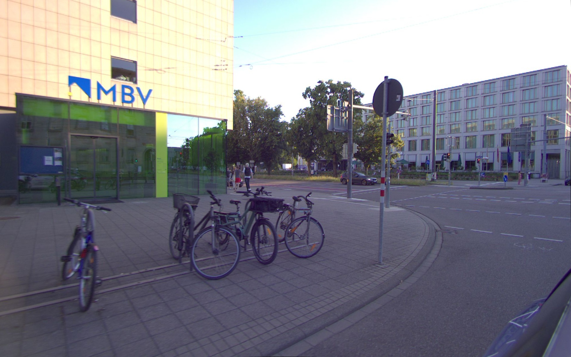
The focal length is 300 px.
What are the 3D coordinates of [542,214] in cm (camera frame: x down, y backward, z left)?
(132, -1043, -922)

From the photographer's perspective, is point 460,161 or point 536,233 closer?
point 536,233

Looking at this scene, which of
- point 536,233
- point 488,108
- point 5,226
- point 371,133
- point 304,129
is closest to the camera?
point 5,226

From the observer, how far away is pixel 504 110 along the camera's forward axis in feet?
227

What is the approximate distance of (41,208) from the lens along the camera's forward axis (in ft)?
31.2

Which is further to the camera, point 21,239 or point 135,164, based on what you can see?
point 135,164

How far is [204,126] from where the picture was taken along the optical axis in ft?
49.3

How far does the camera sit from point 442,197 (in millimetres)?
17048

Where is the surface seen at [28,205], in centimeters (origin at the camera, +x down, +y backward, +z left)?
(100, -1005, 862)

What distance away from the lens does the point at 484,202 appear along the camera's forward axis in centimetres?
1417

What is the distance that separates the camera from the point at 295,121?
53.5 m

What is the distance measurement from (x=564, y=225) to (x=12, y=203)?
17773 mm

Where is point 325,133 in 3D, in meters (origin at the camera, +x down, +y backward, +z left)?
(-6.80, -50.32, -7.54)

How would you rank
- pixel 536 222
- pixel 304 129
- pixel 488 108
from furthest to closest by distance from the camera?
1. pixel 488 108
2. pixel 304 129
3. pixel 536 222

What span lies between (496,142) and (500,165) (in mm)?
5335

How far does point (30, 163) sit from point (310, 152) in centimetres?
4648

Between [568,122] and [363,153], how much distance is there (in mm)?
49792

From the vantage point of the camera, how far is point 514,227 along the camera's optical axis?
8088 mm

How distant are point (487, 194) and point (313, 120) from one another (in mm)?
33558

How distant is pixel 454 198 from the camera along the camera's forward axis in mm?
16297

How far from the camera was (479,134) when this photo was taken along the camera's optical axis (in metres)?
73.2

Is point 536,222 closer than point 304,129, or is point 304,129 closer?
point 536,222

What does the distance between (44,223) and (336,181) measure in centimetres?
3182
